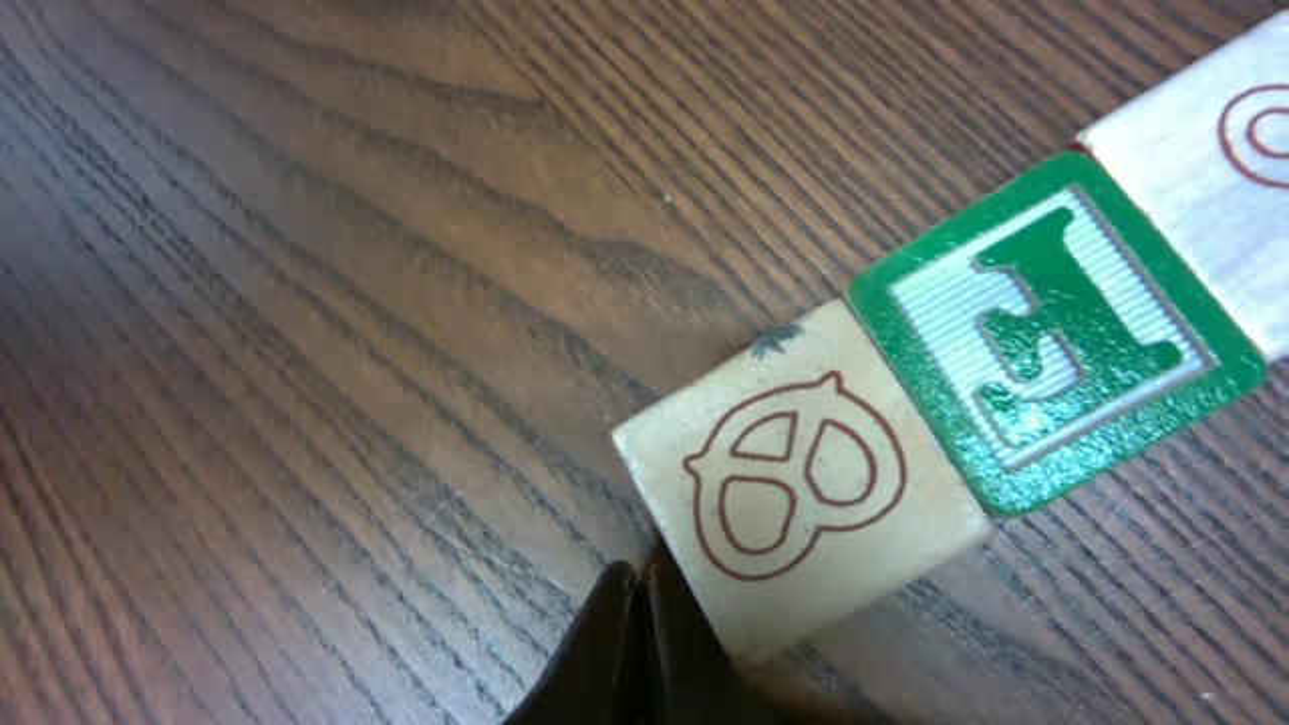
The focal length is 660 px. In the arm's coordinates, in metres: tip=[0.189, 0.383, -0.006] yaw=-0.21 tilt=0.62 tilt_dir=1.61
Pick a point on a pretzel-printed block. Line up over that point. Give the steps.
Pretzel-printed block: pixel (796, 484)
Going straight down, the gripper lands at: (643, 592)
Gap right in the picture ≈ 0.022 m
Gap up in the picture ≈ 0.017 m
Picture right, in the arm's axes = (cos(yaw), sin(yaw)) = (cos(-0.21), sin(-0.21)) = (0.978, -0.208)
Picture up, in the arm's axes = (-sin(yaw), cos(yaw)) = (0.208, 0.978)
Move = gap right × picture right + gap up × picture up = 0.022 × (0.978, -0.208) + 0.017 × (0.208, 0.978) = (0.025, 0.012) m
New position = tip + move = (0.189, 0.383) + (0.025, 0.012) = (0.214, 0.395) m
Distance to move = √(0.025² + 0.012²) = 0.028 m
Lined up before the move (within 0.02 m)? 0.028 ≥ 0.02, so no
